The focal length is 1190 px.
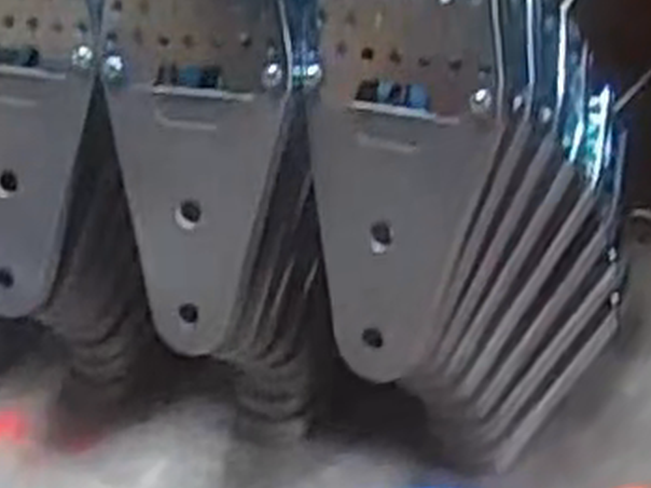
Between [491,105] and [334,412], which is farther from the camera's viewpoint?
[334,412]

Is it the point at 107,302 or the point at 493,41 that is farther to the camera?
the point at 107,302

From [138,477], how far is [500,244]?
17.1cm

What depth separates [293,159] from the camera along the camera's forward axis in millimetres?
404

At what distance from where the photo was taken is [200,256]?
0.409 metres

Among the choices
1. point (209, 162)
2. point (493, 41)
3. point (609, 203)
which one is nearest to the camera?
point (493, 41)

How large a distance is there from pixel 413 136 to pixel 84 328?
18.2cm

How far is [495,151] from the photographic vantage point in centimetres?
37.3

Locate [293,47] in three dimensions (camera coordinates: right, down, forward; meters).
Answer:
(-0.010, -0.064, 0.388)

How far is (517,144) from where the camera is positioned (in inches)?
15.48

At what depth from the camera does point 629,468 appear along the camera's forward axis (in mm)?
463

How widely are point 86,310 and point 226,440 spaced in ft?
0.257

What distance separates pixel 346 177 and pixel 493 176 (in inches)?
1.88

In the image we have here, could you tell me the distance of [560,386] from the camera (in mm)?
492

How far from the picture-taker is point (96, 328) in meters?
0.490

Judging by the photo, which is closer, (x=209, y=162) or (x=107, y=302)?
(x=209, y=162)

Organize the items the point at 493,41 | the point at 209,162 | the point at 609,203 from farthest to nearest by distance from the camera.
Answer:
the point at 609,203 → the point at 209,162 → the point at 493,41

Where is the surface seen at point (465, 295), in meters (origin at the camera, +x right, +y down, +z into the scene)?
(0.048, 0.018, 0.411)

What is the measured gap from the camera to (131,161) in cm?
41.0

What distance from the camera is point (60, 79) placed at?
0.415 metres

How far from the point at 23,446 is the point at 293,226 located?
161mm

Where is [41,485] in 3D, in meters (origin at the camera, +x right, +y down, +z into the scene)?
(-0.112, 0.096, 0.471)

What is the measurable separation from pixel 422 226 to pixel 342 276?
0.114ft
